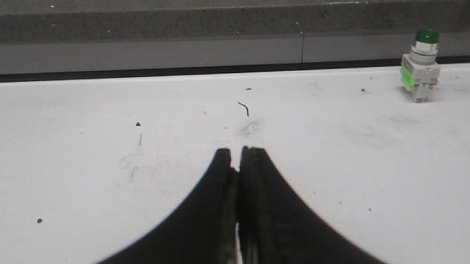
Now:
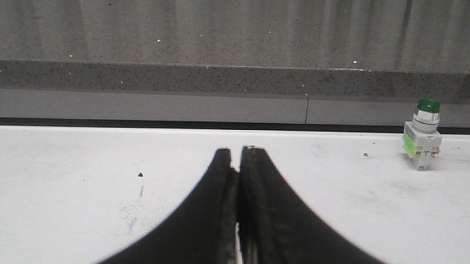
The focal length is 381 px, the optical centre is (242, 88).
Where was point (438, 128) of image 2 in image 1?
[436, 59]
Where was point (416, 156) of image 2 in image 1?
[414, 89]
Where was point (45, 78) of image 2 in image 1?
[29, 32]
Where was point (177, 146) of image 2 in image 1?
[172, 94]
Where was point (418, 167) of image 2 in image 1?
[416, 100]
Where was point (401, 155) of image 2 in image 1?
[399, 88]
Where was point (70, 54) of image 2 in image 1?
[51, 5]
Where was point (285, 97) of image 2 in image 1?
[279, 37]
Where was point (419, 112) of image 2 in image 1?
[417, 43]
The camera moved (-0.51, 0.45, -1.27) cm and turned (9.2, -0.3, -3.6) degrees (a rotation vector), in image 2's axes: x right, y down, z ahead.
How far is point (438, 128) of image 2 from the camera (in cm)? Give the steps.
Match in image 1: (436, 59)
Lens distortion: small
With the camera's turn undone = (436, 59) rotated by (-9.2, 0.3, 3.6) degrees = (439, 133)
Shift in y = 133 - 128 = 5 px, too small to triangulate
Depth by eye ≈ 54.6 cm
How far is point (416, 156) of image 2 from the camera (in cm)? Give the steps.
Match in image 1: (414, 89)
Lens distortion: small
With the camera's turn undone = (414, 89) rotated by (-9.2, 0.3, 3.6) degrees = (417, 162)
Shift in y = 162 - 156 = 6 px, too small to triangulate
Depth by eye ≈ 45.5 cm
